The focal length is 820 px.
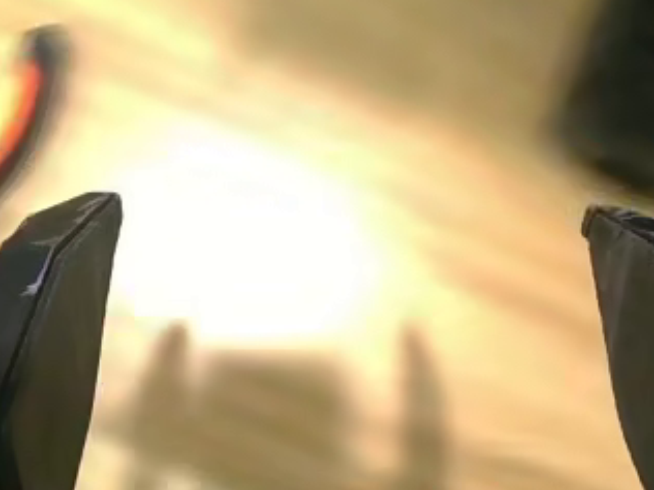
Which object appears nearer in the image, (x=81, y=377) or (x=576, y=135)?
(x=81, y=377)

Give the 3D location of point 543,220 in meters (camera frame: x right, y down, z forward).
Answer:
(0.082, -0.010, 0.317)

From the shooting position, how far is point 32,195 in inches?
11.68

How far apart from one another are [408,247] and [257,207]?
5.9 cm

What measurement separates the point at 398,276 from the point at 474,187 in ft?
0.150

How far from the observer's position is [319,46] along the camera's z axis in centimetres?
31.5

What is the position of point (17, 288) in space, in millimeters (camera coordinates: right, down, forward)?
(-37, 5, 97)

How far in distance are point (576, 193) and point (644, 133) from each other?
4.1 centimetres

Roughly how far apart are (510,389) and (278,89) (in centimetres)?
14.2

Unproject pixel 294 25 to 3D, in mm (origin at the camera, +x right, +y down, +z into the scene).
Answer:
(-13, -86, 315)

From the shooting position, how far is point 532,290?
12.35 inches

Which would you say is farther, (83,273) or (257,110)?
(257,110)

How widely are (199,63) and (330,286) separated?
99mm

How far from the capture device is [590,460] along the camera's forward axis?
0.310 m

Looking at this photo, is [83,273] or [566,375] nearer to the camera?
[83,273]

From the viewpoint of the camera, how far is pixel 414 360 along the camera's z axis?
0.306 metres

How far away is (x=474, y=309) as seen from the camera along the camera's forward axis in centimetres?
31.0

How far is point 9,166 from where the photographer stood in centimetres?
29.0

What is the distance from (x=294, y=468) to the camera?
297 mm

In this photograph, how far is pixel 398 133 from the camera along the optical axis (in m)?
0.315

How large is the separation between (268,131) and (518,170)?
9.8 centimetres
